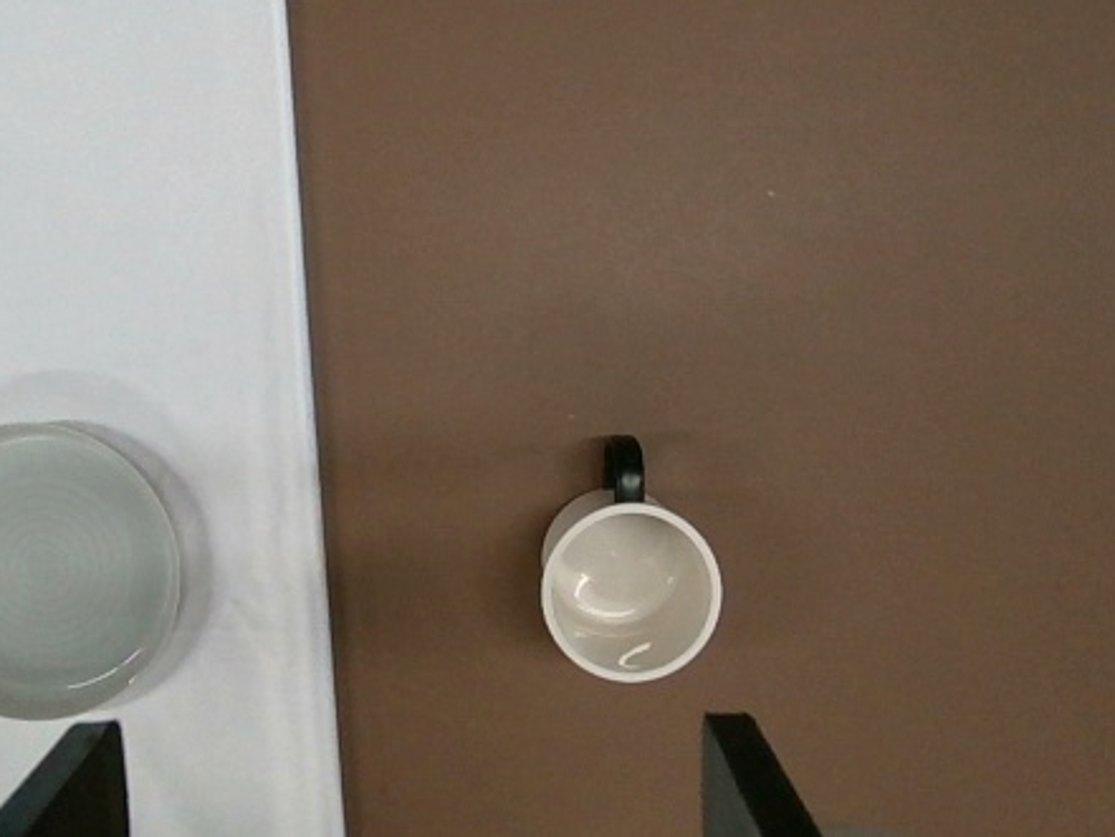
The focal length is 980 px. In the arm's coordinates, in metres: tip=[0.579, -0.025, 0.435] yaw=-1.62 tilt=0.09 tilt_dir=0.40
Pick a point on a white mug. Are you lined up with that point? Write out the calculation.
White mug: pixel (625, 587)
Going straight down, the gripper lands at: (484, 453)
Error right in the picture ≈ 0.084 m
Error up in the picture ≈ -0.082 m
Picture right, in the arm's axes = (cos(yaw), sin(yaw)) = (cos(-1.62), sin(-1.62)) = (-0.049, -0.999)
Picture up, in the arm's axes = (-sin(yaw), cos(yaw)) = (0.999, -0.049)
Move = error right × picture right + error up × picture up = 0.084 × (-0.049, -0.999) + (-0.082) × (0.999, -0.049) = (-0.086, -0.080) m
Goal = tip + move = (0.579, -0.025) + (-0.086, -0.080) = (0.493, -0.105) m
Distance to move = √((-0.086)² + (-0.080)²) = 0.117 m
Lined up (within 0.02 m)? 0.117 ≥ 0.02, so no
